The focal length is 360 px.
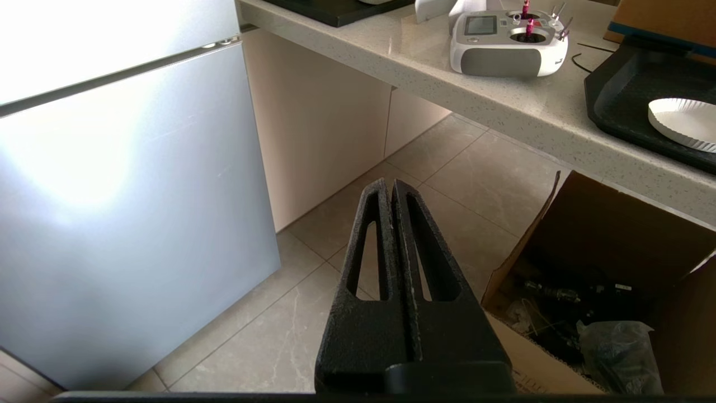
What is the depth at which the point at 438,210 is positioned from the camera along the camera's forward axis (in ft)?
5.022

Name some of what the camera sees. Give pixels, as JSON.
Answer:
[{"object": "floor tiles", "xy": [480, 184]}]

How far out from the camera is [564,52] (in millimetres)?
506

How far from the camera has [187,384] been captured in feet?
3.192
